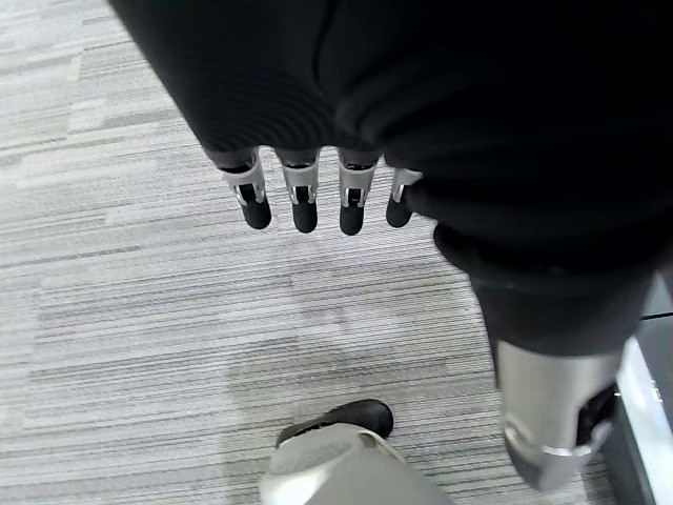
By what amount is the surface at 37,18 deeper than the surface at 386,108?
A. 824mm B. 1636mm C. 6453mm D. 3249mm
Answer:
A. 824mm
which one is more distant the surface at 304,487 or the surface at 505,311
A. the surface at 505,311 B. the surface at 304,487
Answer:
B. the surface at 304,487
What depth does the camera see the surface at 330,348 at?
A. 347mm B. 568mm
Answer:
B. 568mm
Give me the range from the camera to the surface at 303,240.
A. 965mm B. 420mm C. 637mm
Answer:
C. 637mm
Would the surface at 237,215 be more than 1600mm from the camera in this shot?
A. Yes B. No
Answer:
B. No
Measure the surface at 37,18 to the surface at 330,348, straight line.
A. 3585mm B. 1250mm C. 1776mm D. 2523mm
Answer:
B. 1250mm
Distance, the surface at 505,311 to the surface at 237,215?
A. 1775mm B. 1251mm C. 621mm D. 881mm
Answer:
C. 621mm
